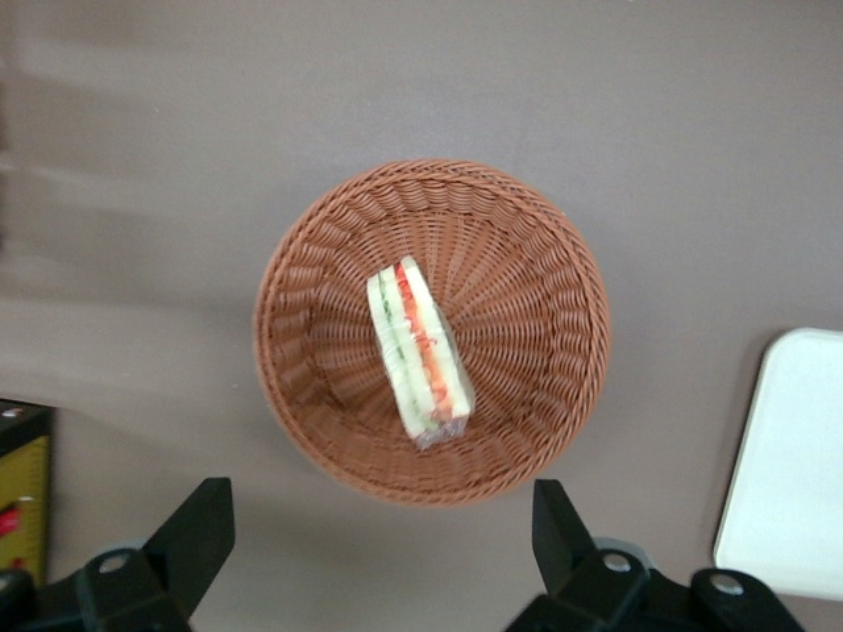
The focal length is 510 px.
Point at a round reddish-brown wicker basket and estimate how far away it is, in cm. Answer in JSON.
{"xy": [303, 265], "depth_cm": 42.7}
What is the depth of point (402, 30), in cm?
42.9
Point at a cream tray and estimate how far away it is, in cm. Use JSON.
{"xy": [792, 460], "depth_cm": 49.4}
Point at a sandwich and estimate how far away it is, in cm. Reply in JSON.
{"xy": [418, 350], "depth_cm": 37.5}
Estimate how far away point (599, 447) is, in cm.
49.5
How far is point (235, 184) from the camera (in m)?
0.452
